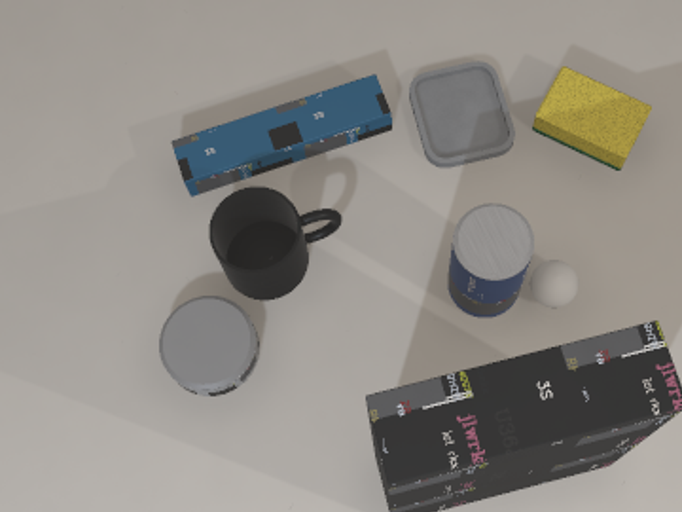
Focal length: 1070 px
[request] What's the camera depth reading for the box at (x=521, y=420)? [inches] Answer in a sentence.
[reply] I'd estimate 26.2 inches.
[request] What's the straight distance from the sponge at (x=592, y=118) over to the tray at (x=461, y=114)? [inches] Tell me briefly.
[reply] About 4.9 inches, straight-line.
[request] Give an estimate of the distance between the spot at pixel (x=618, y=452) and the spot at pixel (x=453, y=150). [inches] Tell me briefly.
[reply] Close to 13.2 inches.
